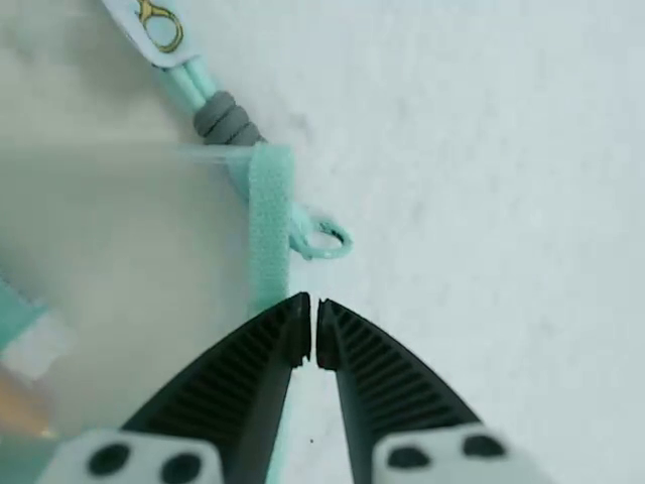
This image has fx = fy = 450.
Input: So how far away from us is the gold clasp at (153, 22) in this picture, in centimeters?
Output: Approximately 13.5 centimeters
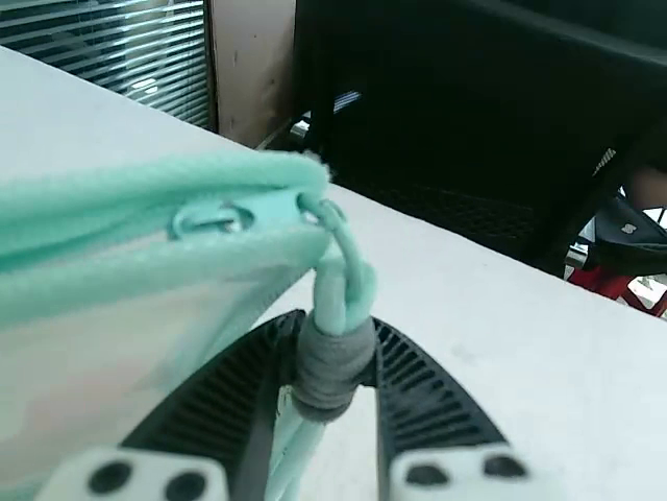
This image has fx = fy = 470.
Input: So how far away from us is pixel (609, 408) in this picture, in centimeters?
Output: Approximately 33.2 centimeters
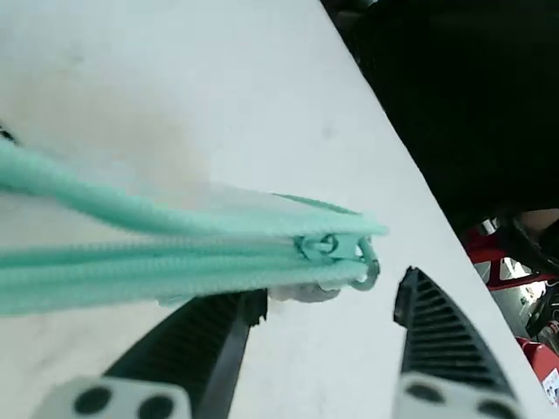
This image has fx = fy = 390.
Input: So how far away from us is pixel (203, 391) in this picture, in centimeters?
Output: Approximately 7.8 centimeters
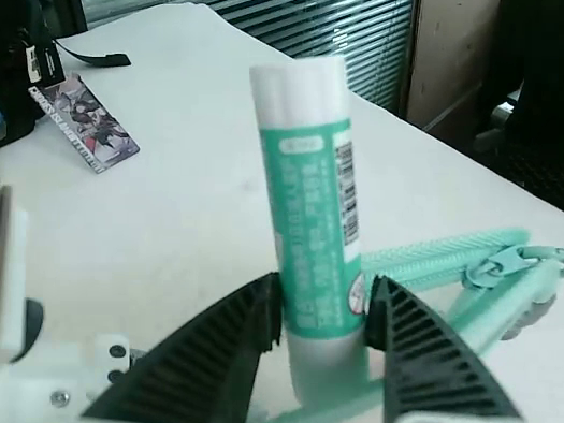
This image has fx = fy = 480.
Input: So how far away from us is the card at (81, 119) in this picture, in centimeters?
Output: Approximately 45.2 centimeters
